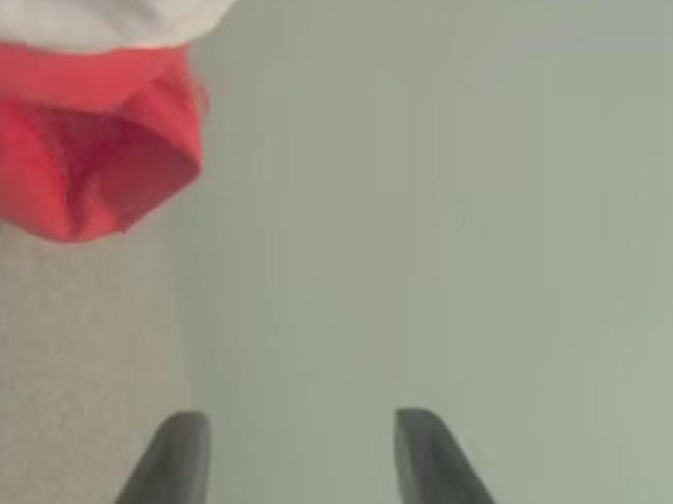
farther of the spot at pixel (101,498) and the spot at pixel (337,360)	spot at pixel (337,360)
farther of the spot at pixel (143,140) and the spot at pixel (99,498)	spot at pixel (99,498)
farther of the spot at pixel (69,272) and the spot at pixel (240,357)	spot at pixel (240,357)
